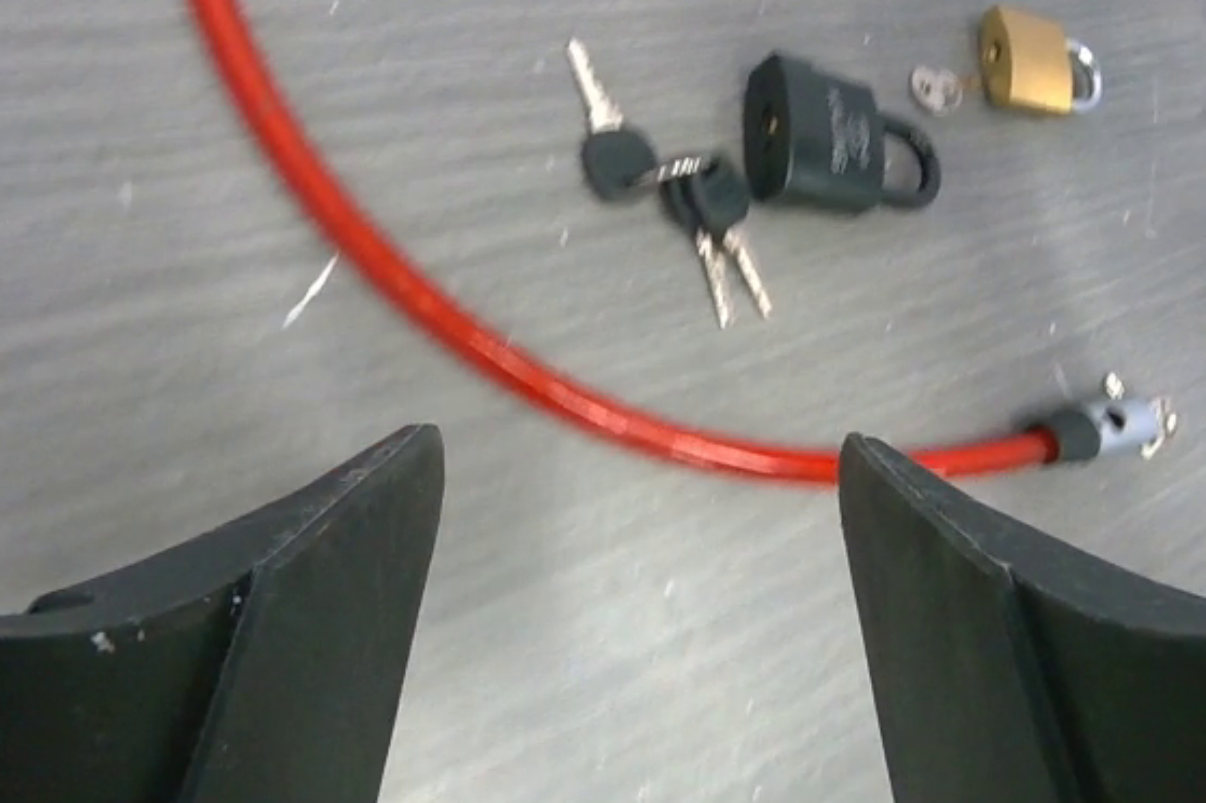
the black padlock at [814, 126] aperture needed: 2 inches
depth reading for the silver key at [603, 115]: 12 inches
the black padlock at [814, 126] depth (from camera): 12 inches
